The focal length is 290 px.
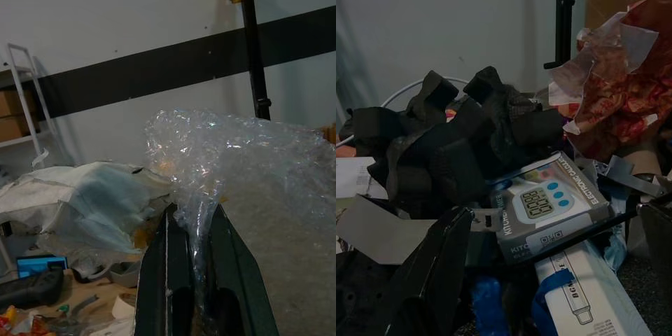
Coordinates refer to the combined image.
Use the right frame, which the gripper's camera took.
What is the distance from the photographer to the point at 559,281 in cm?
15.5

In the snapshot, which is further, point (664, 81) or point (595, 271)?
point (664, 81)

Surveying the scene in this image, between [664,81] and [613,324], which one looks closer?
[613,324]

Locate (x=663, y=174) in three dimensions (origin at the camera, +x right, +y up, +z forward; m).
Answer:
(0.146, -0.006, 0.251)

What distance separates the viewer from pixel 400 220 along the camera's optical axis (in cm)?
16.5

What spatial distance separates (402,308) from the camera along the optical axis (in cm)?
6.3

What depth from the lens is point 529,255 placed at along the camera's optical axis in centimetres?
16.5

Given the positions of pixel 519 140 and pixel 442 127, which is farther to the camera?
pixel 519 140

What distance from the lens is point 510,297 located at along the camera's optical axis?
16.1 cm

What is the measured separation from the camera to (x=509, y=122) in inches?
8.76

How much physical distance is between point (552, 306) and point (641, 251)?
0.090 meters

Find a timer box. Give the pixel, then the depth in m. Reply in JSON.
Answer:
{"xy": [549, 206], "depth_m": 0.175}

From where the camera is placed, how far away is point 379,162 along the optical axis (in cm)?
18.3

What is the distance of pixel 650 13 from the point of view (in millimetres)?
211

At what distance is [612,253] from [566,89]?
17.7 centimetres

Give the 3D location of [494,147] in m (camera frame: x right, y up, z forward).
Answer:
(-0.006, 0.014, 0.197)

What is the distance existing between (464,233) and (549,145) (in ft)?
0.429

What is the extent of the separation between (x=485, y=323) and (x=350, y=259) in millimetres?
86
